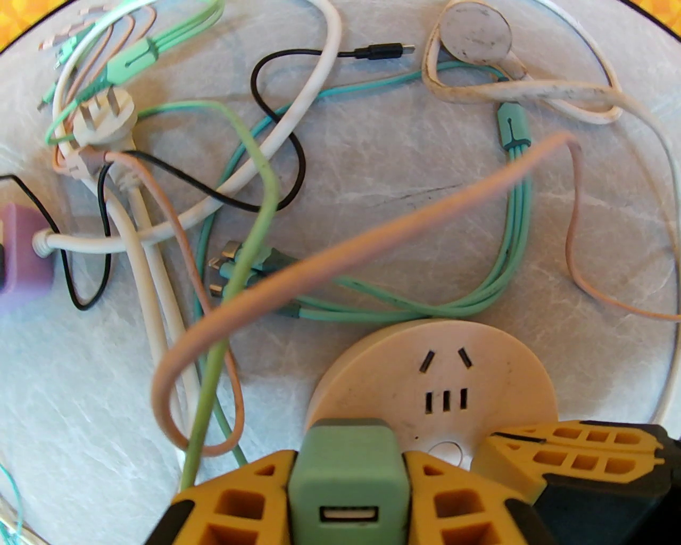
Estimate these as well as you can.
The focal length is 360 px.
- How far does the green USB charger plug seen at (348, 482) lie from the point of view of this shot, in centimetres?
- Around 6 cm.
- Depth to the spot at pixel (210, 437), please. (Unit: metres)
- Around 0.14 m.
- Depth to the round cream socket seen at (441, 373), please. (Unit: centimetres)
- Around 11 cm.
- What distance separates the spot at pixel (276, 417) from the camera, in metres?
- Around 0.14 m.
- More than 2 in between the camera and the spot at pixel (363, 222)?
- Yes.
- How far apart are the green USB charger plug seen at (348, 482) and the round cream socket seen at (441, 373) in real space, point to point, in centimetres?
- Around 6 cm.
